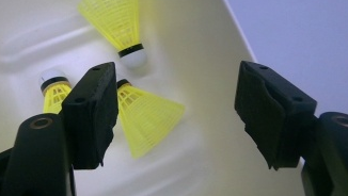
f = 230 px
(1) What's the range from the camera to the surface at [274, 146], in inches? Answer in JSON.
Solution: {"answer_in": 3.3}
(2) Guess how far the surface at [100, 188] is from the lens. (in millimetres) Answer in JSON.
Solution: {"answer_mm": 228}
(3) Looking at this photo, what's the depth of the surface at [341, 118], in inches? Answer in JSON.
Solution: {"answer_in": 3.0}
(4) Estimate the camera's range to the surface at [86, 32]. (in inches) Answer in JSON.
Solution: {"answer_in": 9.8}
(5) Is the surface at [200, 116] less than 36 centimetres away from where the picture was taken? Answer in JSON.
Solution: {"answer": true}
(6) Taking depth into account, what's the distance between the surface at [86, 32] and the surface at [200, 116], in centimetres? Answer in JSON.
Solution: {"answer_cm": 15.8}
